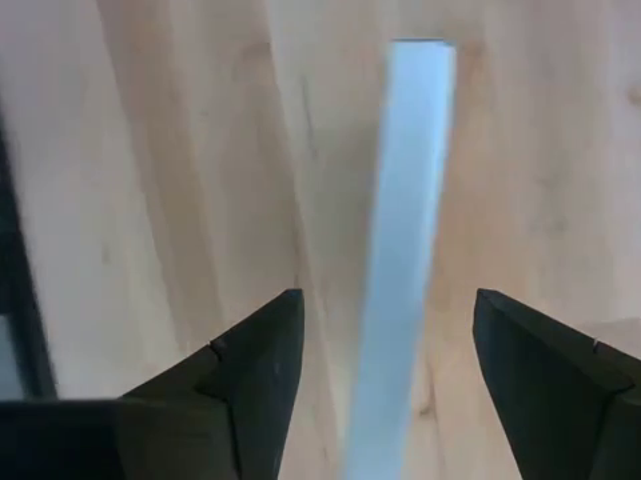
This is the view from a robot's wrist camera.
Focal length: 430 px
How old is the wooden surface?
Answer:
Can't tell from the photo
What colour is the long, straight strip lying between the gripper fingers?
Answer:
Pale blue-white
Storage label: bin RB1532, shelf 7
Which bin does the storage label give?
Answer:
Bin RB1532
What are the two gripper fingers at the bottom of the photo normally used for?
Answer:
They are used to grasp and hold objects.
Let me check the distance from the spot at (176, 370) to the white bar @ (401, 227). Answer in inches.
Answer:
2.2 in
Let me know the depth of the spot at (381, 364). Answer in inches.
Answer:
4.1 in
